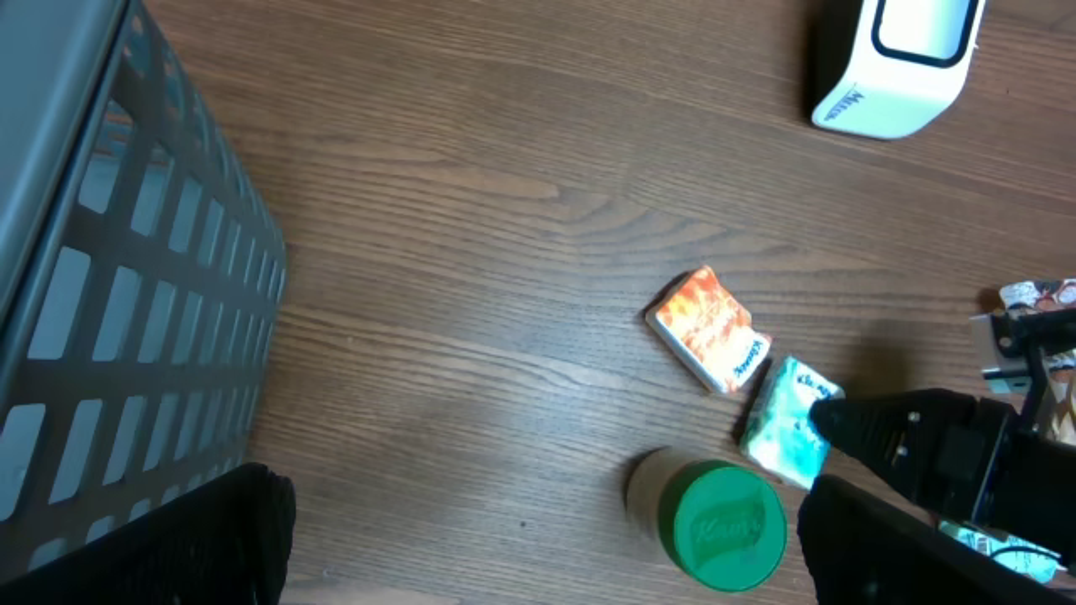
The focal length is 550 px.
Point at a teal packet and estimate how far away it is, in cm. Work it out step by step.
Pixel: (782, 444)
Edge pixels: (772, 470), (816, 374)
Apparent span = √((816 − 772)² + (470 − 374)²) = 106 px
Actual span ≈ 7.2 cm
Distance from the camera = focal length × actual span ÷ apparent span = 550 × 7.2 ÷ 106 = 37.4 cm
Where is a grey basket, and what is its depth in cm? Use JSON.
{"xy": [143, 271], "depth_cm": 15.9}
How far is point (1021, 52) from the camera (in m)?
0.47
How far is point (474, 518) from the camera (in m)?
0.35
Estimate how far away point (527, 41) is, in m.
0.41
